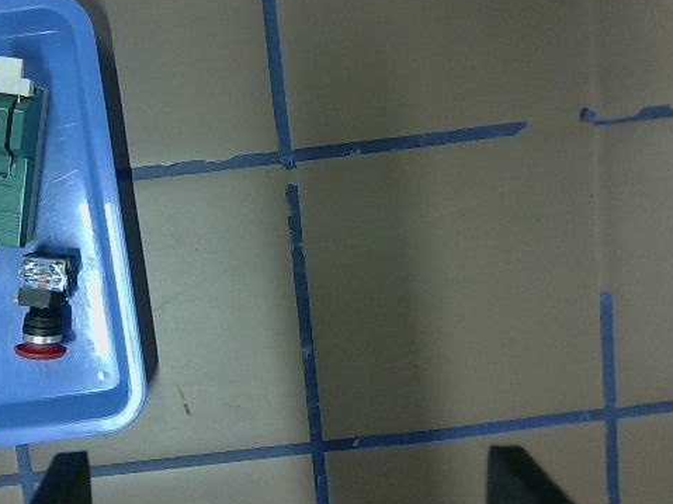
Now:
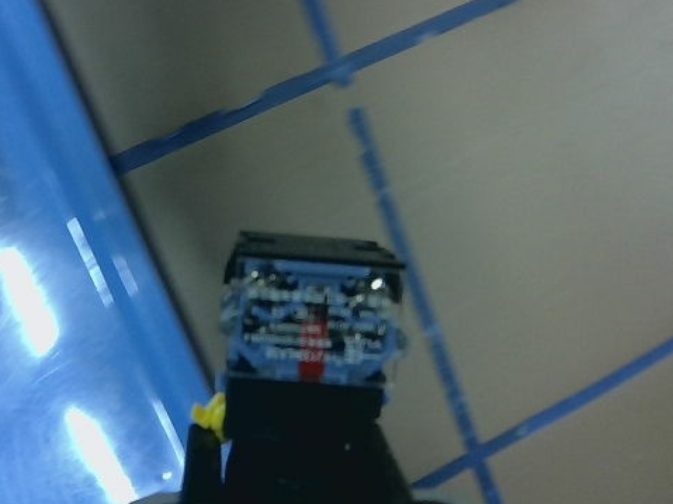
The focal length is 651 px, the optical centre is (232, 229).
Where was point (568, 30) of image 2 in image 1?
[466, 175]
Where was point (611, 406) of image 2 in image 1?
[425, 449]
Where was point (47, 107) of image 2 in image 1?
[92, 130]
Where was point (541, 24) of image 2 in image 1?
[446, 166]
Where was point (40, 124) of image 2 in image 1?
[88, 137]
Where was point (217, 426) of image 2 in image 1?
moved
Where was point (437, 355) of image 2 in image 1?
[303, 365]
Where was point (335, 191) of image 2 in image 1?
[263, 233]
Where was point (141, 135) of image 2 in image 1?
[149, 160]
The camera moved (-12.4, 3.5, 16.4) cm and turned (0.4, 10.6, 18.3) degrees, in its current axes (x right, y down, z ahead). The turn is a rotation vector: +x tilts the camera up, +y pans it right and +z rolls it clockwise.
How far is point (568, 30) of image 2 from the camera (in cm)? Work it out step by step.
In image 1: (466, 175)
Lens distortion: small
With the camera's turn undone = (466, 175) rotated by (-0.4, -10.6, -18.3) degrees = (313, 133)
Parallax in x = 313 - 568 = -255 px
Pixels from centre = 313 - 232 = 81 px
Depth = (focal length · move right - pixels from centre · move ahead) / parallax = (651 · (-12.4) - 81 · 16.4) / (-255) = (-8072.4 - 1328.4) / (-255) = -9400.8 / (-255) = 36.9 cm
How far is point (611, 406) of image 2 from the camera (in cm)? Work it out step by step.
In image 1: (425, 449)
Lens distortion: small
With the camera's turn undone = (425, 449) rotated by (-0.4, -10.6, -18.3) degrees = (358, 394)
Parallax in x = 358 - 611 = -253 px
Pixels from centre = 358 - 232 = 126 px
Depth = (focal length · move right - pixels from centre · move ahead) / parallax = (651 · (-12.4) - 126 · 16.4) / (-253) = (-8072.4 - 2066.4) / (-253) = -10138.8 / (-253) = 40.1 cm
